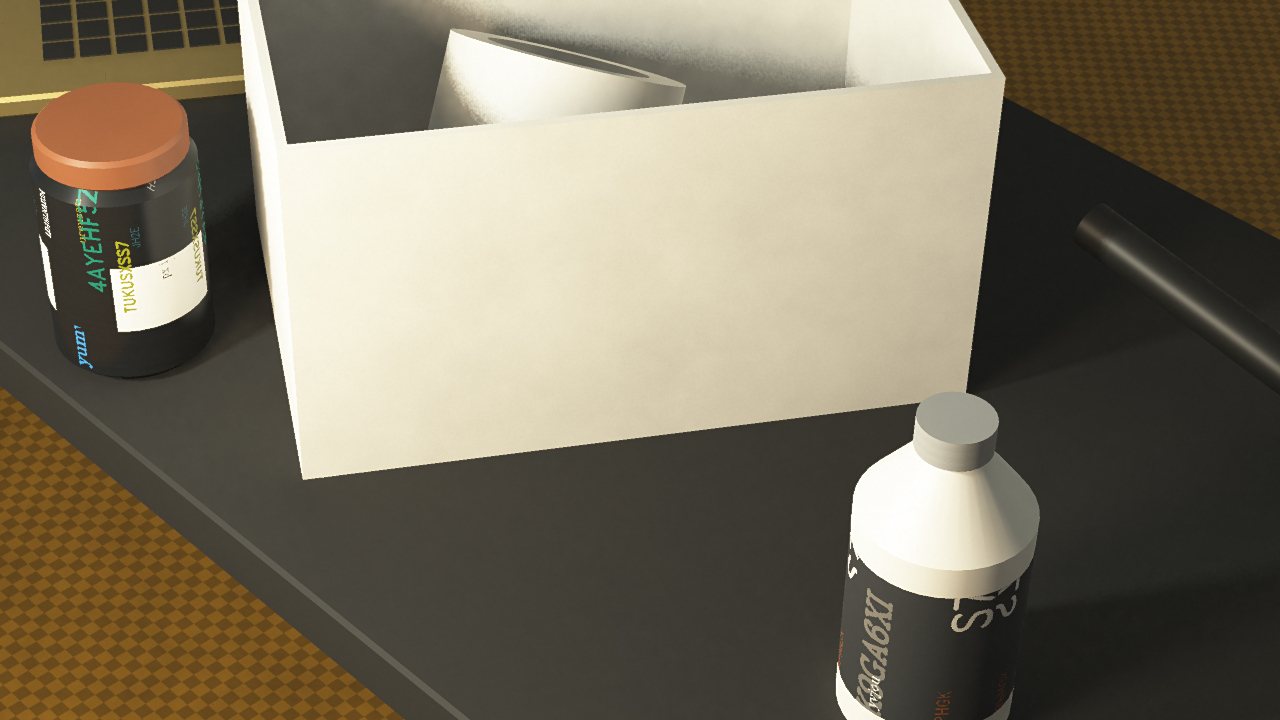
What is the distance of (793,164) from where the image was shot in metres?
1.076

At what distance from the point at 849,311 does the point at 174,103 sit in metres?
0.309

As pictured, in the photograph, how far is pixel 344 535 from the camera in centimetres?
109.6

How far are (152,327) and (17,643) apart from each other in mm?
866

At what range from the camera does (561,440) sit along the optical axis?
1.141 m

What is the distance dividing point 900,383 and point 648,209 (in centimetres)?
16.2

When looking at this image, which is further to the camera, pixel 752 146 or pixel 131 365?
pixel 131 365

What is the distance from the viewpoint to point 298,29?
121.1 centimetres

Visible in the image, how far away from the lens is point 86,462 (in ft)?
6.938

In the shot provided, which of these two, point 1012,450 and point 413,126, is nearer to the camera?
point 1012,450

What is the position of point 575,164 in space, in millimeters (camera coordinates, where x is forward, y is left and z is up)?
(1052, 26, 79)

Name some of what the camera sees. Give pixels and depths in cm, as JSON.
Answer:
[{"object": "jar", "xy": [122, 229], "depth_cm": 111.7}]

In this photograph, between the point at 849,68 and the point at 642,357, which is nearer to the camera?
the point at 642,357

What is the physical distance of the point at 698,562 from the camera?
1.087m

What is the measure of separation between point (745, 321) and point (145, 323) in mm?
266

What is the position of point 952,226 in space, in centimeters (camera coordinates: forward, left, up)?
(111.4, -13.4, 5.7)

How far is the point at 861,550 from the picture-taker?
96.5cm

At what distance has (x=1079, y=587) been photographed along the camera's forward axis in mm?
1080
